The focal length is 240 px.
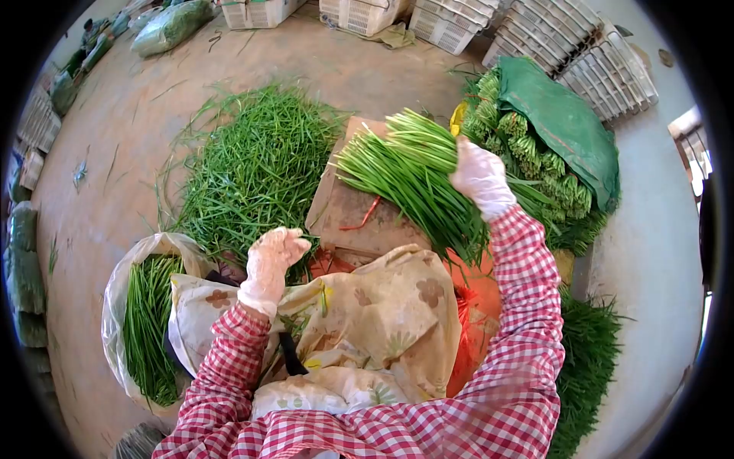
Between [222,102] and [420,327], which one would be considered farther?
[222,102]

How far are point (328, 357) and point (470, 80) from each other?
4.595 ft

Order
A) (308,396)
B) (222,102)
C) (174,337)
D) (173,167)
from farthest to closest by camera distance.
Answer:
(222,102) → (173,167) → (174,337) → (308,396)

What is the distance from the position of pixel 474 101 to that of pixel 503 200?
95.3 cm

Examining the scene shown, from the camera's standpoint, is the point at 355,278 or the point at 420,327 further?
the point at 355,278

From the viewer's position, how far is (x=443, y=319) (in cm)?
34.7

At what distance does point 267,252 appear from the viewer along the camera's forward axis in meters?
0.319

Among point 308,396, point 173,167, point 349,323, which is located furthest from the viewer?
point 173,167

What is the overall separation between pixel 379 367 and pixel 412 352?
71 millimetres

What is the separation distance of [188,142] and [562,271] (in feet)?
6.696

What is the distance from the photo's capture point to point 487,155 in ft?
0.985

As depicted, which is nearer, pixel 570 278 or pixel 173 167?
pixel 173 167

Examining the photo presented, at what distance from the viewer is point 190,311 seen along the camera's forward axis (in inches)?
12.93

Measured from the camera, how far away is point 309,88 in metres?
0.943

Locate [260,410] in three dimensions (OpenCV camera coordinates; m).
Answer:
(-0.128, 0.228, 0.216)

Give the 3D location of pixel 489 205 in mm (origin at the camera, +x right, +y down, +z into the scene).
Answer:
(181, -37, 293)

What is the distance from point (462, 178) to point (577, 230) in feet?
4.094

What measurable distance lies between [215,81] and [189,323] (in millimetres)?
1190

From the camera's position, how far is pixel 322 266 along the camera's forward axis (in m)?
0.777

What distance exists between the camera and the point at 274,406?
21.8 cm

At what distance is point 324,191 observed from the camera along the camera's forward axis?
687 millimetres

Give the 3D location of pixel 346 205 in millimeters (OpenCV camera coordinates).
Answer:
(-32, -62, 546)

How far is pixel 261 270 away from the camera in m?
0.306
